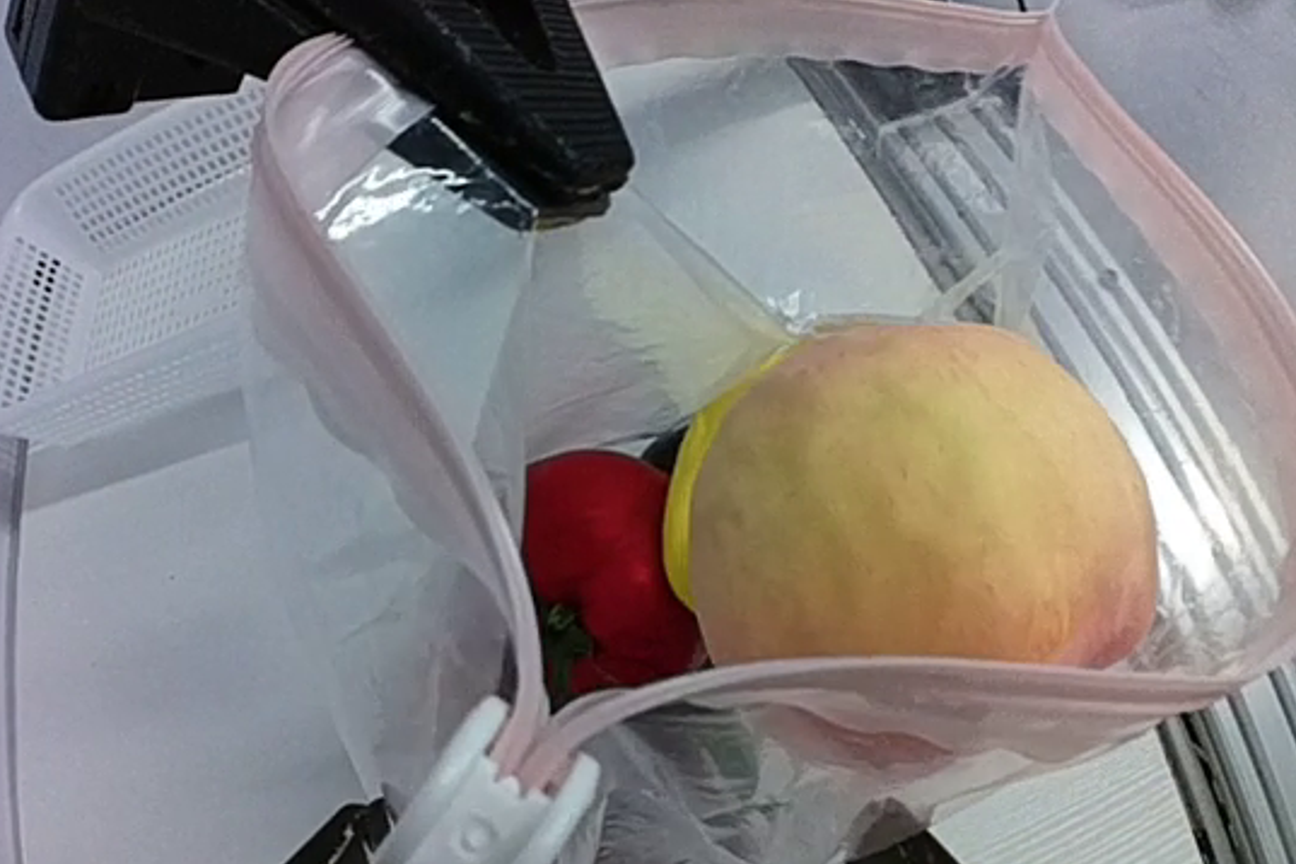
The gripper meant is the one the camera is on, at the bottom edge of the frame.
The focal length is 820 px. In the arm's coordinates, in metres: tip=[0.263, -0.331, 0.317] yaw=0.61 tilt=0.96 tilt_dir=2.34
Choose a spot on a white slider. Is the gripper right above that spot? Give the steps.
White slider: at (464, 816)
Where the gripper would land: (619, 852)
Offset right in the image ~ -0.006 m
Offset up in the image ~ 0.003 m
Image right, in the arm's axes = (cos(yaw), sin(yaw)) = (cos(0.61), sin(0.61)) = (0.820, 0.573)
Image up, in the arm's axes = (-sin(yaw), cos(yaw)) = (-0.573, 0.820)
Move = offset right * image right + offset up * image up = -0.006 * (0.820, 0.573) + 0.003 * (-0.573, 0.820) = (-0.007, -0.001) m
Goal = tip + move = (0.263, -0.331) + (-0.007, -0.001) = (0.256, -0.332) m
Distance to move = sqrt((-0.007)**2 + (-0.001)**2) = 0.007 m
Lined up (within 0.02 m)? 0.007 < 0.02, so yes
